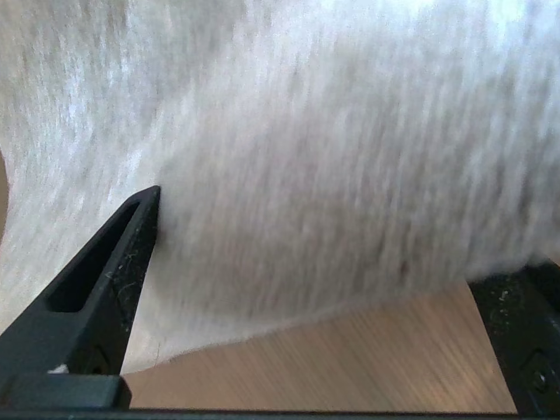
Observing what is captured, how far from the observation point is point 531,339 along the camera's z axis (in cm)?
7.7

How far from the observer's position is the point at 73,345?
6.6cm

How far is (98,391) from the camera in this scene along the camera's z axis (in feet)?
0.187

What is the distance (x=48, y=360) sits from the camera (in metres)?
0.063

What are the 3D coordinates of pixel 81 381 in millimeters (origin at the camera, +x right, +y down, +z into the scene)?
(-31, 27, 58)

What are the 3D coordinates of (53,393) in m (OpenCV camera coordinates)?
(-0.035, 0.028, 0.056)

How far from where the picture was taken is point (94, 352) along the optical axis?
2.87 inches

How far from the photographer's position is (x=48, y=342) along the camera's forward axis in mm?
66

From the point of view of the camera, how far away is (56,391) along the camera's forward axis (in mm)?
56

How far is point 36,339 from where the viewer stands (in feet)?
0.217

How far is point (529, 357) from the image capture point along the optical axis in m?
0.078
